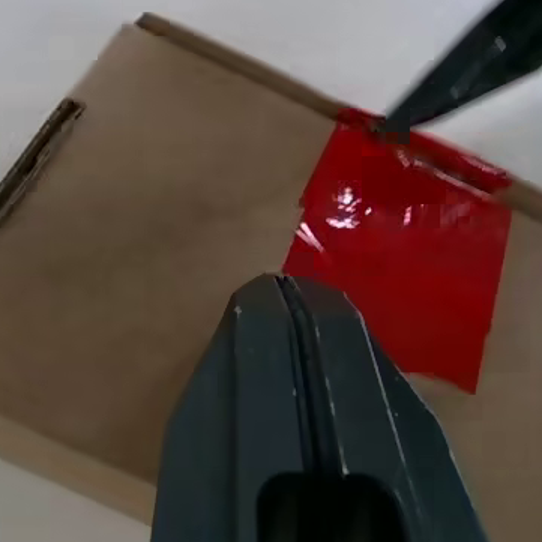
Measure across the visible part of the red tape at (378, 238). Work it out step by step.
Real size ≈ 4.6 cm
Opposite edges: (303, 209), (499, 286)
Size in pixels = sqrt((499 - 303)^2 + (286 - 209)^2) = 211 px
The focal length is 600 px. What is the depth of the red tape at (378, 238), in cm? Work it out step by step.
Depth = focal length * real size / size in pixels = 600 * 4.6 / 211 = 13.1 cm
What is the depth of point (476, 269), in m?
0.130
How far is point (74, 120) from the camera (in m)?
0.125
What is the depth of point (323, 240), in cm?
12.5
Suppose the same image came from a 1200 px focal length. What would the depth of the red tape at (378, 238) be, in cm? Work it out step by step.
Depth = focal length * real size / size in pixels = 1200 * 4.6 / 211 = 26.2 cm
